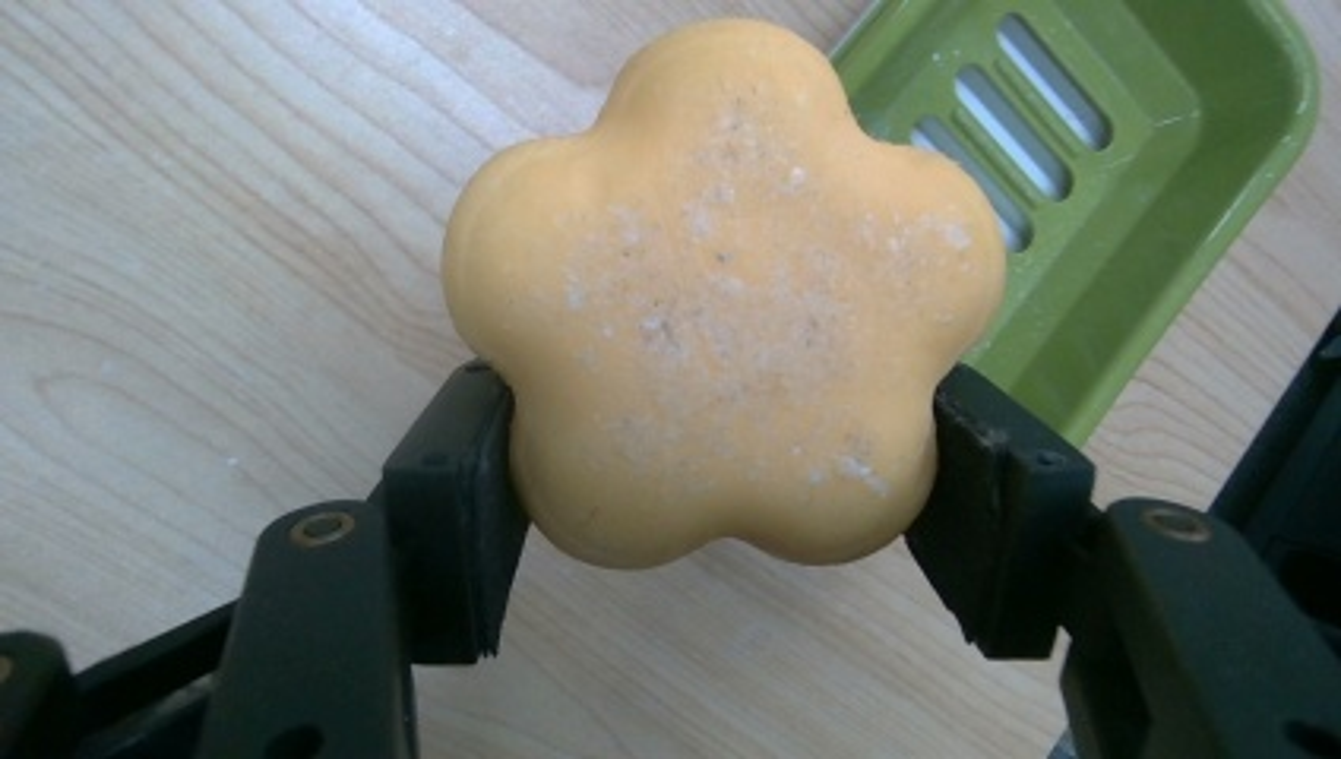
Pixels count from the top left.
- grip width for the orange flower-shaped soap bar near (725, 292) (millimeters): 59
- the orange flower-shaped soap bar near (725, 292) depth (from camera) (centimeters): 7
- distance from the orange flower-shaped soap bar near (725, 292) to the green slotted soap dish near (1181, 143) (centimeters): 17
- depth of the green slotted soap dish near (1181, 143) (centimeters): 17
